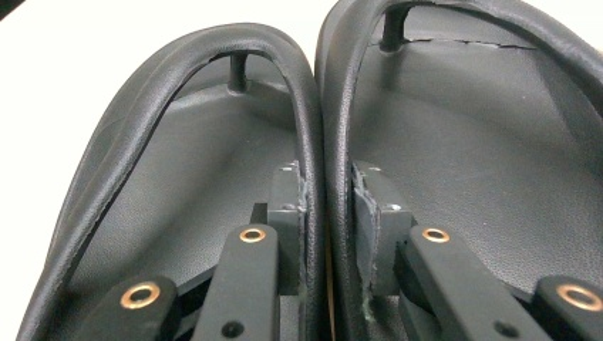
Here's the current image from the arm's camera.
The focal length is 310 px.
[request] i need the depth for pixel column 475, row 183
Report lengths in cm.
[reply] 14.3 cm
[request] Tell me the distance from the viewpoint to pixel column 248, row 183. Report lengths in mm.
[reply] 167 mm
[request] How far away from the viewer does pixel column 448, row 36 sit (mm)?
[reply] 195 mm
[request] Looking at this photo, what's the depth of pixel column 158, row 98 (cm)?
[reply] 10.8 cm
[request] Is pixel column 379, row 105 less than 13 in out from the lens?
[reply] yes
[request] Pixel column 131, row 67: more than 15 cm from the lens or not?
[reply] yes
